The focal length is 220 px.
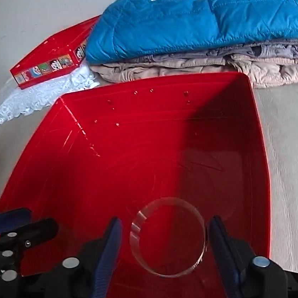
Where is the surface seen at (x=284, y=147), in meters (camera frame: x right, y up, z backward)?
(0.149, 0.003, -0.208)

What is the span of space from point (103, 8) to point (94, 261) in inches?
26.81

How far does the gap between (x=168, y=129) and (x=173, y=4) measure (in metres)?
0.23

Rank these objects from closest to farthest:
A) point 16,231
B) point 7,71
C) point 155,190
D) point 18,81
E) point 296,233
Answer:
point 16,231, point 296,233, point 155,190, point 18,81, point 7,71

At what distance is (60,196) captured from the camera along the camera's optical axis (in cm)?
25.7

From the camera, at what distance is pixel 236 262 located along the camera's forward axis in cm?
7.2

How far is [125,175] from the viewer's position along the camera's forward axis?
0.25 m

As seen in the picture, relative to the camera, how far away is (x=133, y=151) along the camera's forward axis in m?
0.27

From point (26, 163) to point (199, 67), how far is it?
0.922ft

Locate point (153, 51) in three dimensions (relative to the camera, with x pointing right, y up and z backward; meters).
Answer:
(0.006, 0.160, -0.330)

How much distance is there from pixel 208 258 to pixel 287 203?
91 millimetres

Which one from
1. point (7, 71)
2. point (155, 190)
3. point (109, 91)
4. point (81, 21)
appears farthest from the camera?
point (7, 71)

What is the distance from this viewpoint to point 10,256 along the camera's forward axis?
0.09 m

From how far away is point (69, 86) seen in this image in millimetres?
416

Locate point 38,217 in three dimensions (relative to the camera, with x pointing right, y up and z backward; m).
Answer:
(-0.142, -0.084, -0.241)

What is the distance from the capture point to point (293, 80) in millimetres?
253

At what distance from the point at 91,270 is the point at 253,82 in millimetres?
295

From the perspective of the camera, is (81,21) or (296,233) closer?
(296,233)

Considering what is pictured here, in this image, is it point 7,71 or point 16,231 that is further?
point 7,71

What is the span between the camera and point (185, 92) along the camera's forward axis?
24.8cm

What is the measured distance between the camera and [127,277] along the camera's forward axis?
0.17m

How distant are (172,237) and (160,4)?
0.38 m
